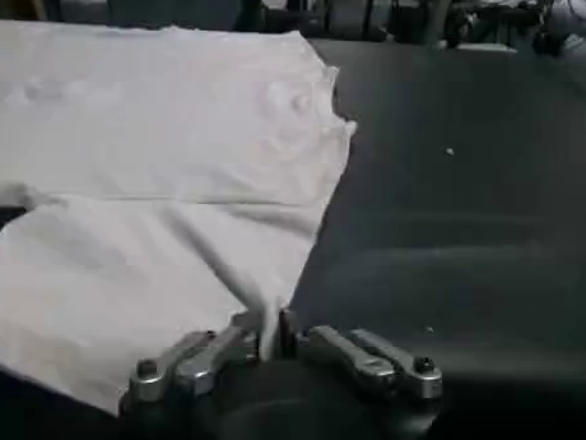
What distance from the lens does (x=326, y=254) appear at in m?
0.270

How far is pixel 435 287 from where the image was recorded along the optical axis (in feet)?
0.870

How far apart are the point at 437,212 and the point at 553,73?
0.423m

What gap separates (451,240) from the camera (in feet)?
0.996

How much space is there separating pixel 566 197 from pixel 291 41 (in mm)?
405

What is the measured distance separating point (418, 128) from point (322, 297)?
26.5 cm

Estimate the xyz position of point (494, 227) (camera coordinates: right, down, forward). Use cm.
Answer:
(14.7, 0.6, 32.0)

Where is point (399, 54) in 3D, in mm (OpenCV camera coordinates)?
(153, -240, 619)

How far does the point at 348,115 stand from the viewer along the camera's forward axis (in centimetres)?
44.5

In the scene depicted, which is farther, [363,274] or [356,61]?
[356,61]

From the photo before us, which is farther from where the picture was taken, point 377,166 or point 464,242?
point 377,166

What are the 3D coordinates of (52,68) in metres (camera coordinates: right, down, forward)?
(-0.270, -0.171, 0.441)

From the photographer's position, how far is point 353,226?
301 mm

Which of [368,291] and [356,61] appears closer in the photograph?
[368,291]

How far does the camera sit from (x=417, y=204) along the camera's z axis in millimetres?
333

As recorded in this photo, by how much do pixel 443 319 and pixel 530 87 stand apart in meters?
0.445

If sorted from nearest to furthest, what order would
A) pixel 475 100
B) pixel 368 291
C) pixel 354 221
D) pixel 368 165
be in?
pixel 368 291 < pixel 354 221 < pixel 368 165 < pixel 475 100

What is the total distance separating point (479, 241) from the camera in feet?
1.003

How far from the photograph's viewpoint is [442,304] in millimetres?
254

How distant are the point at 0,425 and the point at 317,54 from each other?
541 millimetres

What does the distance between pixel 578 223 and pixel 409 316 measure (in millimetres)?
184

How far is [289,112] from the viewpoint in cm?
41.6

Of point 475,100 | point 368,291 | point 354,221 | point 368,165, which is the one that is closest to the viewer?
point 368,291
